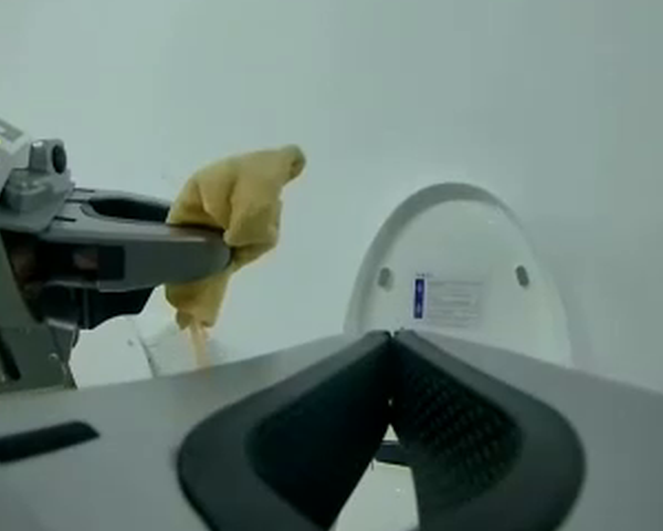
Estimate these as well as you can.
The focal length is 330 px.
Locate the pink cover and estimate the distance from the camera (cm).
Not found
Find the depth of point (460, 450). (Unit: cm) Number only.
8.1
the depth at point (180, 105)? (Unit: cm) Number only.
74.6
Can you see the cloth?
Yes
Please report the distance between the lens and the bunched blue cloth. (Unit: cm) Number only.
Not found
